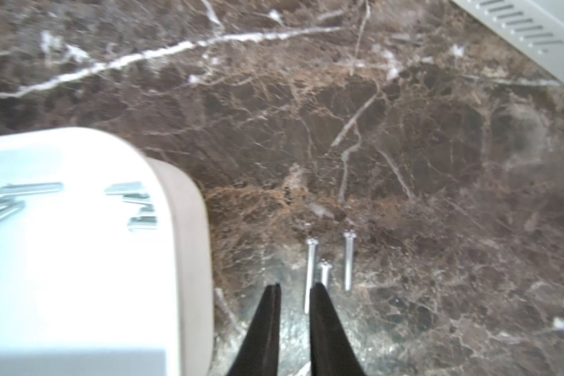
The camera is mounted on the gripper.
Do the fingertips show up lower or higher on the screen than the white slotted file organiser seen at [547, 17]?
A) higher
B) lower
B) lower
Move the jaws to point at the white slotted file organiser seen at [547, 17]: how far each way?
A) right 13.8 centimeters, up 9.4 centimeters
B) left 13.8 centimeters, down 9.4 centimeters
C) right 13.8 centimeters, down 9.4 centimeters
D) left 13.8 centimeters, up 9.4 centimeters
A) right 13.8 centimeters, up 9.4 centimeters
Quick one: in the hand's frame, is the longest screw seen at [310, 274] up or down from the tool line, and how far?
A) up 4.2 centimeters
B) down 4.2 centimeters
B) down 4.2 centimeters
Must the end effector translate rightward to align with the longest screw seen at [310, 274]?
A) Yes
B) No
A) Yes
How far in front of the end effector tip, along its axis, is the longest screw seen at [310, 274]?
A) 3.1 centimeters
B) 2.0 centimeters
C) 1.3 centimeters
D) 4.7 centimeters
D) 4.7 centimeters
